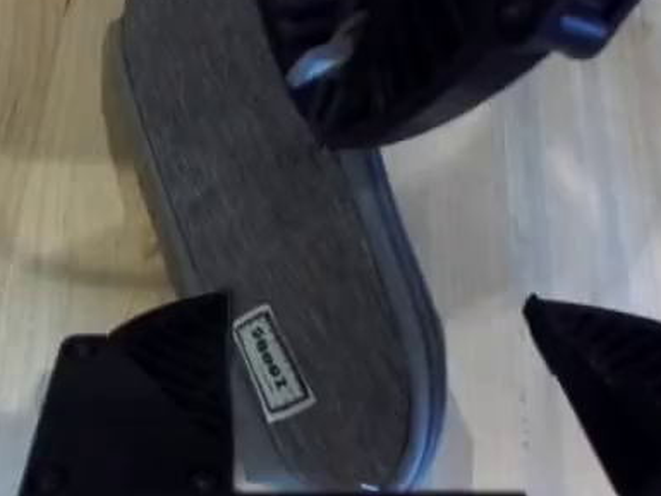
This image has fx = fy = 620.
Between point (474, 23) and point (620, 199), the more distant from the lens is point (620, 199).
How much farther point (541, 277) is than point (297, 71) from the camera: 17.3 centimetres.
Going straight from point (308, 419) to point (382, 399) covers 4.5 centimetres.
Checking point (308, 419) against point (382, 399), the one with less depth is point (382, 399).
